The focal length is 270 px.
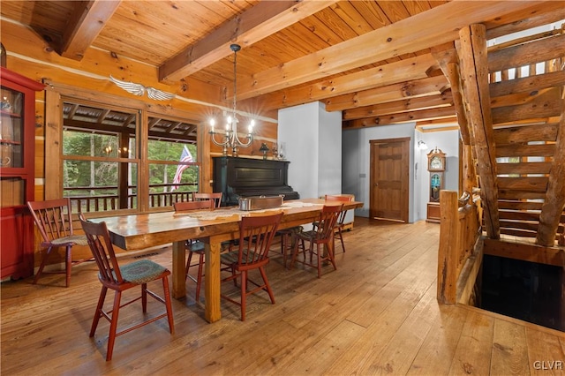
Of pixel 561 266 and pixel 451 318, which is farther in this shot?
pixel 561 266

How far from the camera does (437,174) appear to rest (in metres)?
6.81

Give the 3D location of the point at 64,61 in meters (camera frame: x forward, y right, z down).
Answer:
(3.20, -2.63, -1.52)

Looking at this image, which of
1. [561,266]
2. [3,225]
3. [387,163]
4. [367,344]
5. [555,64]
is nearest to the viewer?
[367,344]

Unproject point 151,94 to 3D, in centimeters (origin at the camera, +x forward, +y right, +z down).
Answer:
(395, -194, -139)

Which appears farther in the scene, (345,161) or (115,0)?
(345,161)

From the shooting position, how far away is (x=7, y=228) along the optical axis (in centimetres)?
268

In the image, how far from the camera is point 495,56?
97.9 inches

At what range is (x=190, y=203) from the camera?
114 inches

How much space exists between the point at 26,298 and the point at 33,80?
2160 millimetres

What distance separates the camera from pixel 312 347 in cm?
181

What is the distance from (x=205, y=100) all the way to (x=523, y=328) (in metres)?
4.87

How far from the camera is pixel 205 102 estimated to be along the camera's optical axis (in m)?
4.66

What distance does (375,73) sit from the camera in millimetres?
3807

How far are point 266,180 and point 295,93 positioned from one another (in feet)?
5.62

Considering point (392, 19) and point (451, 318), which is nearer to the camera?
point (451, 318)

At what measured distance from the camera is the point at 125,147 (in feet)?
18.1

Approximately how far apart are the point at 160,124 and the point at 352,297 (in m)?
4.76

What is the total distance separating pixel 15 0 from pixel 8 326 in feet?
9.50

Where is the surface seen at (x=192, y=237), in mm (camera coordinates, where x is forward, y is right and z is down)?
(1919, -645, 359)

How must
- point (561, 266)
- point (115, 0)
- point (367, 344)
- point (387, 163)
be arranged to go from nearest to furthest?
point (367, 344) < point (115, 0) < point (561, 266) < point (387, 163)

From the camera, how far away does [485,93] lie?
2.59 metres

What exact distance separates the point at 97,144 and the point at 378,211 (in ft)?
21.6
